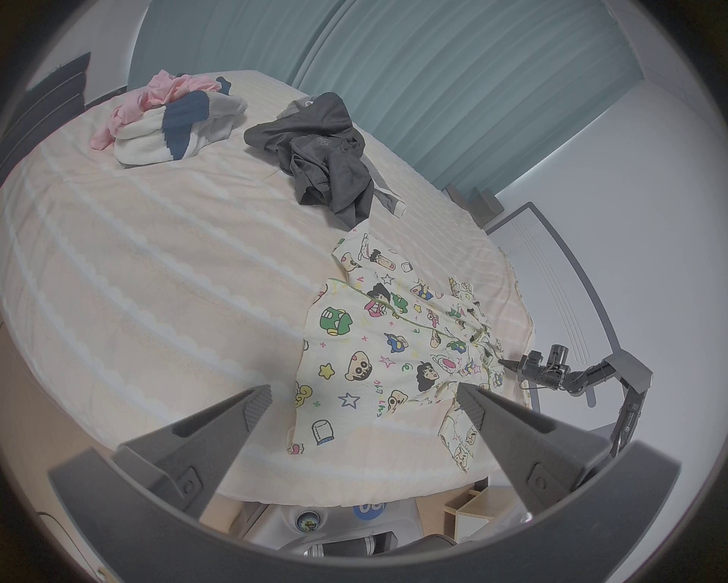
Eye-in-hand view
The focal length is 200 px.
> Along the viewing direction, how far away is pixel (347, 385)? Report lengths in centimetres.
It's 25.0 centimetres away.
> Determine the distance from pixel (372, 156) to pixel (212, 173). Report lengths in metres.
Best guess: 0.701 metres.
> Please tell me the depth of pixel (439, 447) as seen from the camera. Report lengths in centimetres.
It's roughly 29.0 centimetres from the lens.
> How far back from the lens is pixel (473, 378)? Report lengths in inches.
Roughly 16.4 inches from the viewpoint.
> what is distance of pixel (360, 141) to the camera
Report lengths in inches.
About 20.6 inches from the camera.
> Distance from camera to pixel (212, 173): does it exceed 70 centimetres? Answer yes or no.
no
